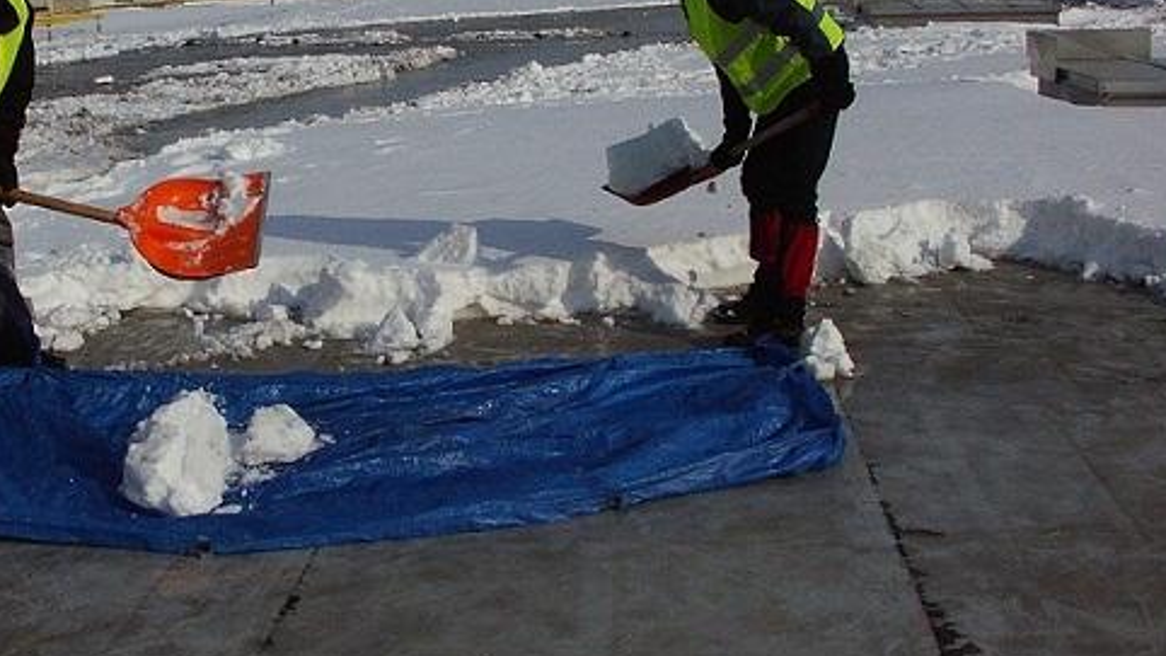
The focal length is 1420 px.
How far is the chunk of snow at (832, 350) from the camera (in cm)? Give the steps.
Edge pixels: (826, 317), (826, 382)
Real span ≈ 22.3 cm
Apparent span = 382 - 317 = 65 px
Distance from the camera = focal length · real span / apparent span = 1420 · 22.3 / 65 = 487.2 cm
